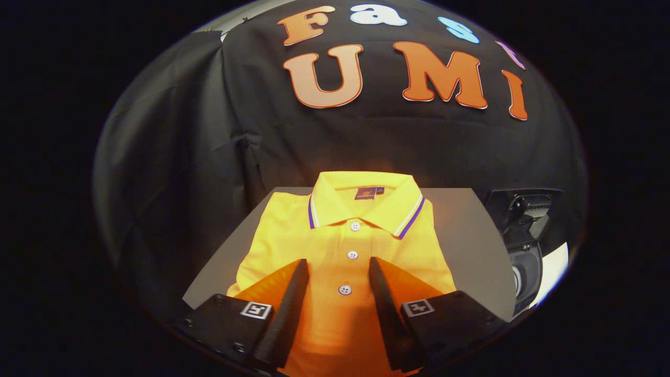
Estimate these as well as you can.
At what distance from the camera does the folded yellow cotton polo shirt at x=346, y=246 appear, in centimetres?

19.4 centimetres

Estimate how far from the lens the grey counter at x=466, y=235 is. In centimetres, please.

18.9 centimetres

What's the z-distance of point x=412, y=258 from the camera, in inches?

6.8 inches

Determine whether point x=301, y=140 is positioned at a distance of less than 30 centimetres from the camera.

No

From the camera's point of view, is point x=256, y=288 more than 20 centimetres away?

No

